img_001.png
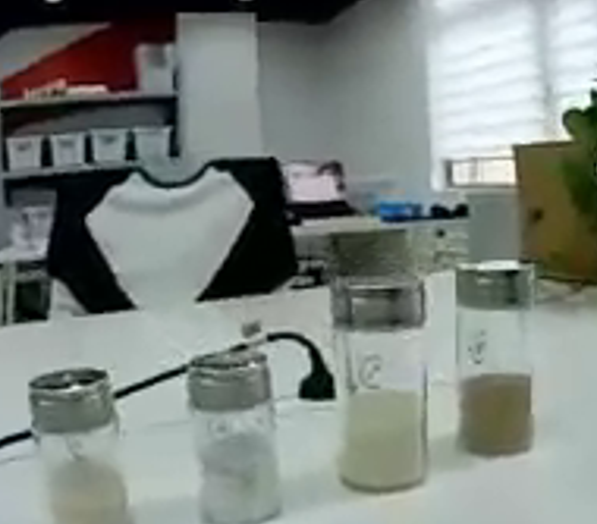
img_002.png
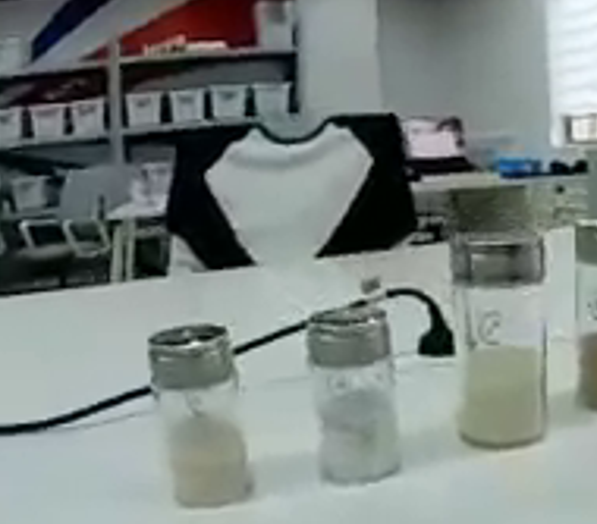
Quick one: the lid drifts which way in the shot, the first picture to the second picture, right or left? Right
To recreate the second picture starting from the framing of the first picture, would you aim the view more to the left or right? Left
